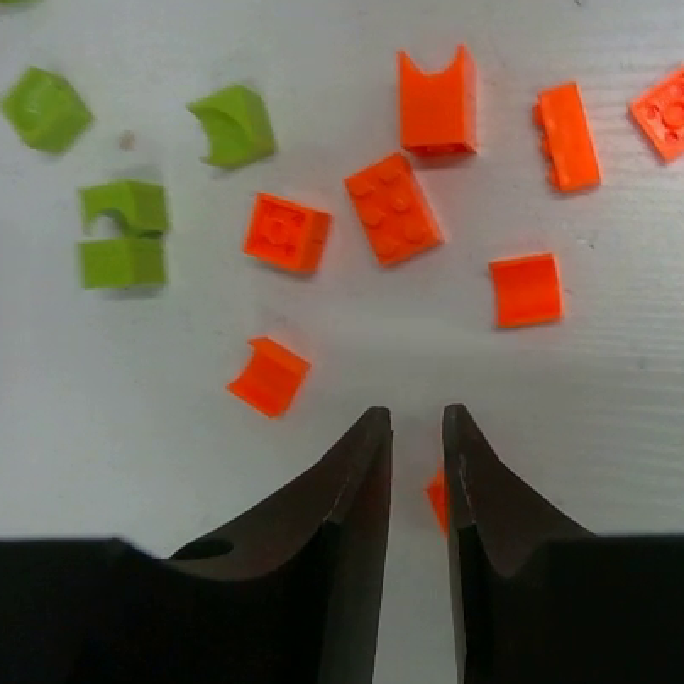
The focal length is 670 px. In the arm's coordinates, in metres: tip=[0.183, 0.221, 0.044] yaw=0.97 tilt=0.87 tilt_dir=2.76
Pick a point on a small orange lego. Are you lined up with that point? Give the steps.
Small orange lego: pixel (679, 112)
Where the gripper would land, going straight down: (445, 403)
Offset right in the image ≈ 0.057 m
Offset up in the image ≈ 0.068 m
Image right, in the arm's axes = (cos(yaw), sin(yaw)) = (cos(0.97), sin(0.97)) = (0.565, 0.825)
Image up, in the arm's axes = (-sin(yaw), cos(yaw)) = (-0.825, 0.565)
Move = offset right × image right + offset up × image up = 0.057 × (0.565, 0.825) + 0.068 × (-0.825, 0.565) = (-0.024, 0.085) m
New position = tip + move = (0.183, 0.221) + (-0.024, 0.085) = (0.159, 0.306) m
Length of the move = √((-0.024)² + 0.085²) = 0.088 m
Lined up (within 0.02 m)? 0.088 ≥ 0.02, so no
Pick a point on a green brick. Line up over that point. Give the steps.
Green brick: pixel (43, 107)
Where the gripper would land, going straight down: (445, 403)
Offset right in the image ≈ -0.110 m
Offset up in the image ≈ 0.081 m
Image right, in the arm's axes = (cos(yaw), sin(yaw)) = (cos(0.97), sin(0.97)) = (0.565, 0.825)
Image up, in the arm's axes = (-sin(yaw), cos(yaw)) = (-0.825, 0.565)
Move = offset right × image right + offset up × image up = -0.110 × (0.565, 0.825) + 0.081 × (-0.825, 0.565) = (-0.129, -0.045) m
New position = tip + move = (0.183, 0.221) + (-0.129, -0.045) = (0.054, 0.176) m
Length of the move = √((-0.129)² + (-0.045)²) = 0.137 m
Lined up before the move (within 0.02 m)? 0.137 ≥ 0.02, so no
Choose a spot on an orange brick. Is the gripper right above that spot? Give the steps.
Orange brick: pixel (288, 234)
Where the gripper would land, going straight down: (445, 403)
Offset right in the image ≈ -0.036 m
Offset up in the image ≈ 0.043 m
Image right, in the arm's axes = (cos(yaw), sin(yaw)) = (cos(0.97), sin(0.97)) = (0.565, 0.825)
Image up, in the arm's axes = (-sin(yaw), cos(yaw)) = (-0.825, 0.565)
Move = offset right × image right + offset up × image up = -0.036 × (0.565, 0.825) + 0.043 × (-0.825, 0.565) = (-0.056, -0.005) m
New position = tip + move = (0.183, 0.221) + (-0.056, -0.005) = (0.127, 0.216) m
Length of the move = √((-0.056)² + (-0.005)²) = 0.056 m
Lined up (within 0.02 m)? 0.056 ≥ 0.02, so no
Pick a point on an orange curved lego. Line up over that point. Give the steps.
Orange curved lego: pixel (439, 124)
Where the gripper would land, going straight down: (445, 403)
Offset right in the image ≈ 0.004 m
Offset up in the image ≈ 0.067 m
Image right, in the arm's axes = (cos(yaw), sin(yaw)) = (cos(0.97), sin(0.97)) = (0.565, 0.825)
Image up, in the arm's axes = (-sin(yaw), cos(yaw)) = (-0.825, 0.565)
Move = offset right × image right + offset up × image up = 0.004 × (0.565, 0.825) + 0.067 × (-0.825, 0.565) = (-0.053, 0.041) m
New position = tip + move = (0.183, 0.221) + (-0.053, 0.041) = (0.130, 0.262) m
Length of the move = √((-0.053)² + 0.041²) = 0.067 m
Lined up before the move (within 0.02 m)? 0.067 ≥ 0.02, so no
